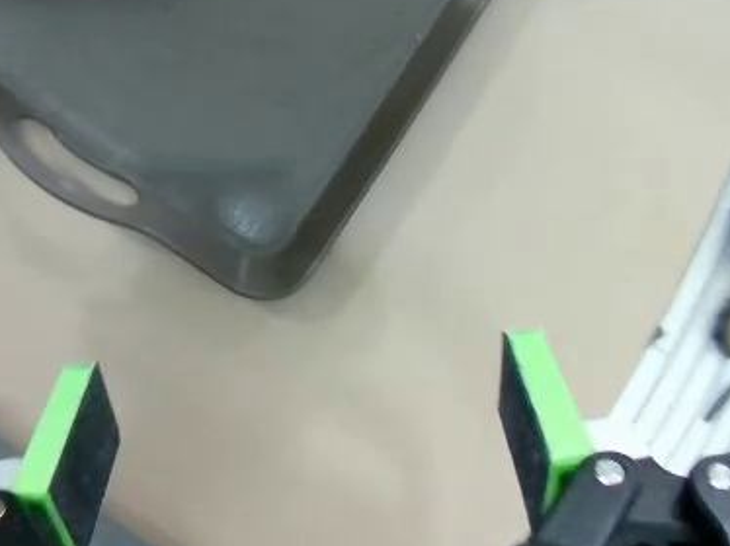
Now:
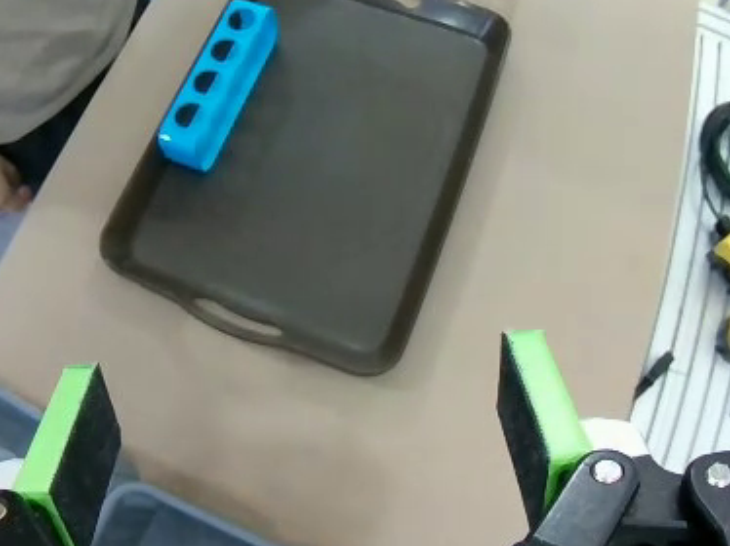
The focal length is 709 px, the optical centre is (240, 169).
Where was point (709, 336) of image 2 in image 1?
[707, 312]
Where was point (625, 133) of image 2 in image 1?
[702, 28]
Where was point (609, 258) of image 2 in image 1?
[642, 199]
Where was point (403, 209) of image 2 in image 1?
[366, 46]
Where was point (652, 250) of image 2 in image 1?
[698, 204]
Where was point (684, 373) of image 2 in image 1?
[666, 352]
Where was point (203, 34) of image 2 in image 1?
out of view
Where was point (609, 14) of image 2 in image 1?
out of view
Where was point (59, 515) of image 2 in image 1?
on the gripper
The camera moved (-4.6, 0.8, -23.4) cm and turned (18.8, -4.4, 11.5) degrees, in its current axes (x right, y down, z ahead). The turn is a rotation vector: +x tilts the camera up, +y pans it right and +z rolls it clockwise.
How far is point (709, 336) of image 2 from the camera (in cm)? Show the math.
In image 1: (707, 312)
Lens distortion: too large to triangulate
Depth by eye ≈ 67.8 cm
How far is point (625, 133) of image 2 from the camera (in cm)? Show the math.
In image 1: (702, 28)
Lens distortion: too large to triangulate
Depth by eye ≈ 64.9 cm
